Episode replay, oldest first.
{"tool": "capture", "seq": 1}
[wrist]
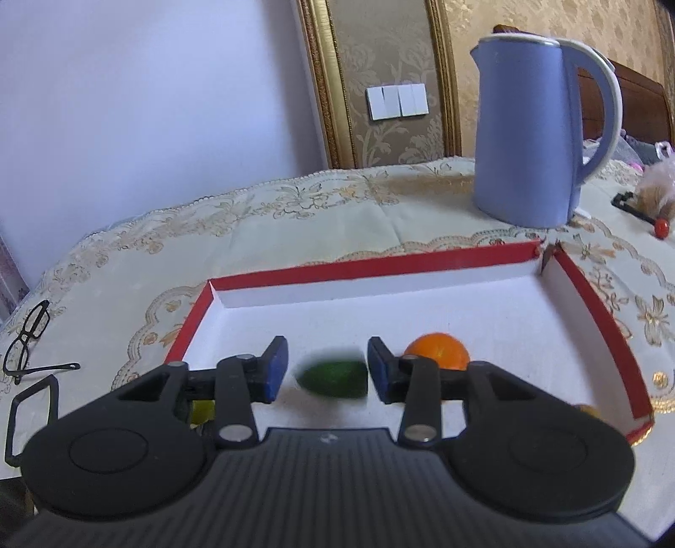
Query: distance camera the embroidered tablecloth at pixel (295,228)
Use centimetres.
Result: 40.8 centimeters
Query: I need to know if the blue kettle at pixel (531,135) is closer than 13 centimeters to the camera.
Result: Nope
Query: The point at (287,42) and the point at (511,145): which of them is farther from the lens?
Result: The point at (287,42)
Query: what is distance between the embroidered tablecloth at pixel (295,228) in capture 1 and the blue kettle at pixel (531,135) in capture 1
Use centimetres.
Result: 31.4 centimeters
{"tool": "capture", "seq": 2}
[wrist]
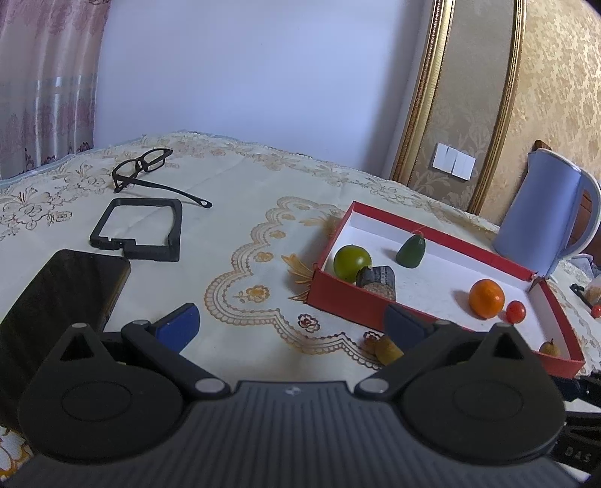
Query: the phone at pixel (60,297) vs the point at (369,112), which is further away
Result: The point at (369,112)
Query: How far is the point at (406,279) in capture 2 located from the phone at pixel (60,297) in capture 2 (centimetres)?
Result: 31.8 centimeters
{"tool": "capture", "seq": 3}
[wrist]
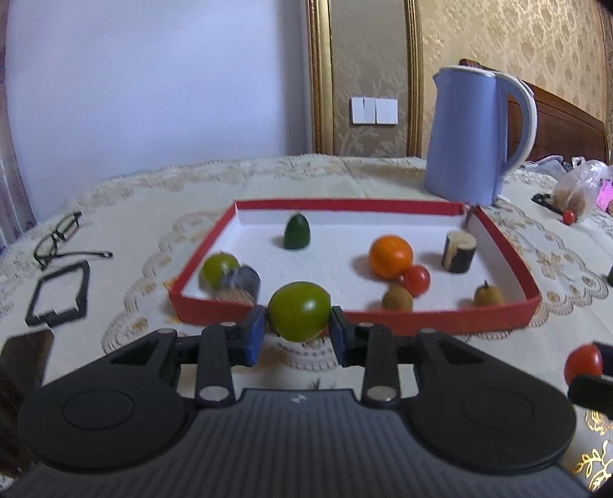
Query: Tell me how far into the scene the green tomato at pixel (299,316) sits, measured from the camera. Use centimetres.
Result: 14.0 centimeters
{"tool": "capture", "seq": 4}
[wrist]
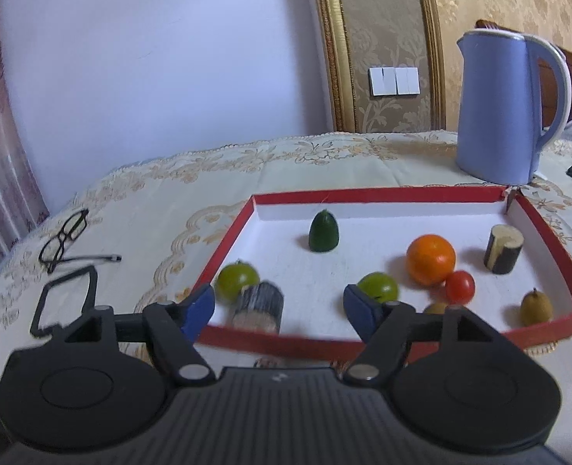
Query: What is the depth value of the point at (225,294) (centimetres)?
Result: 22.5 centimeters
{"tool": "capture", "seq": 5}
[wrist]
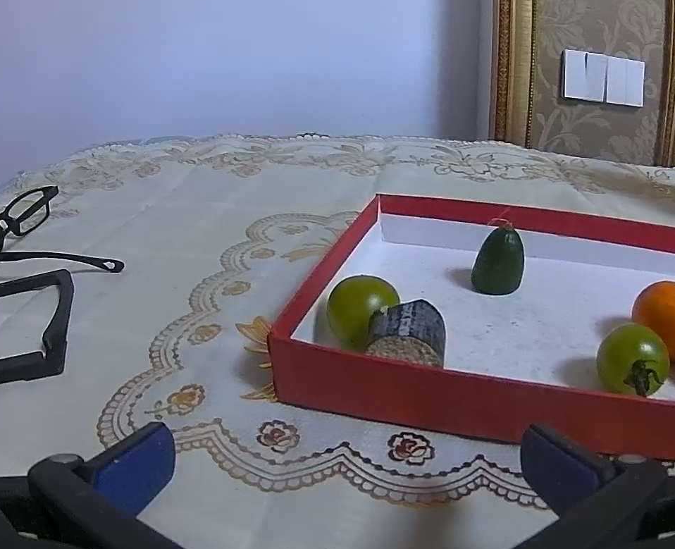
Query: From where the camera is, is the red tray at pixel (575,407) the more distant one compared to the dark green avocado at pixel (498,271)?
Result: Nope
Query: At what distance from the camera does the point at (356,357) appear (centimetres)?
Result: 19.4 centimeters
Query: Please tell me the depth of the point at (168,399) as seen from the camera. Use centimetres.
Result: 22.0 centimeters
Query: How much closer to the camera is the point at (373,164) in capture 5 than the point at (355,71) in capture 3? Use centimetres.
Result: 23.9 centimeters
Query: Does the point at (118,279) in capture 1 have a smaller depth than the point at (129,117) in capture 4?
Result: Yep
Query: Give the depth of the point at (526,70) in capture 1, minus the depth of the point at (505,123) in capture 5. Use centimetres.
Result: -63.2 centimeters
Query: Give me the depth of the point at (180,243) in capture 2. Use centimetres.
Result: 25.5 centimeters
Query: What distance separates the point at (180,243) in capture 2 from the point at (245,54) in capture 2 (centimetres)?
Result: 85.0 centimeters
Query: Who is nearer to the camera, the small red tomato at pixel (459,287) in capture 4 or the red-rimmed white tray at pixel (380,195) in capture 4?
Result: The small red tomato
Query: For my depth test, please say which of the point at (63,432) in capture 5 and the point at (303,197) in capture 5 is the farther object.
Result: The point at (303,197) in capture 5
